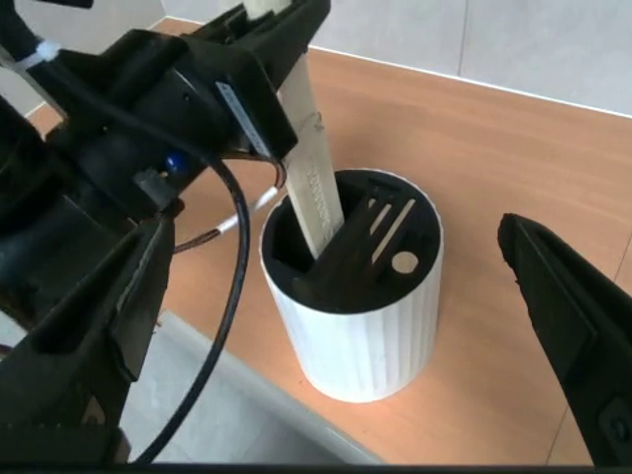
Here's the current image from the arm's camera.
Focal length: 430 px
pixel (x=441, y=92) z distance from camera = 77.6 centimetres
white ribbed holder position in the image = (x=369, y=335)
